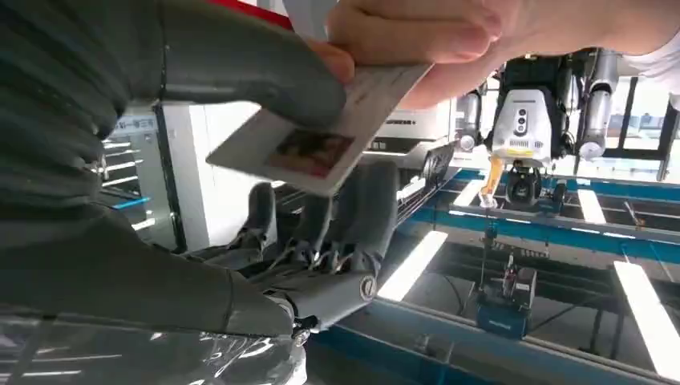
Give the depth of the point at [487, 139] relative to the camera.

193.7 cm

